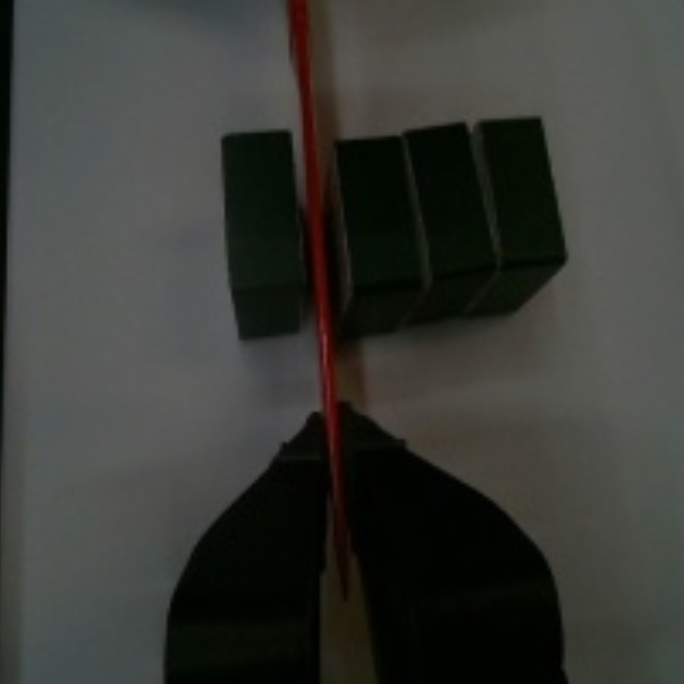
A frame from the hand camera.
The depth at the spot at x=672, y=488 is 192 mm.
The actual distance between the spot at x=256, y=270 and the spot at x=658, y=587 is close to 158 mm.
The distance from the camera to the spot at x=498, y=369 comes out to 191 mm.
Looking through the camera, the spot at x=583, y=593 is about 180 mm away.
